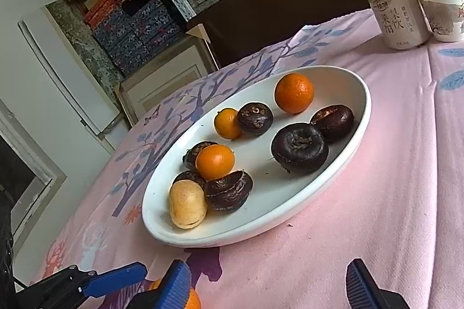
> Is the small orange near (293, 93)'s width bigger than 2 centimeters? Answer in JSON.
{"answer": true}
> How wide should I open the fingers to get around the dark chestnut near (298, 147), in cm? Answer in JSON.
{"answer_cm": 4.2}
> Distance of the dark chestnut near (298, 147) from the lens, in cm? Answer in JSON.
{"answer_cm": 23.7}
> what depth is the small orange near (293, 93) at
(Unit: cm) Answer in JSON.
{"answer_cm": 30.7}
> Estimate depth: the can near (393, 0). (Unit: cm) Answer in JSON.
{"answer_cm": 28.6}
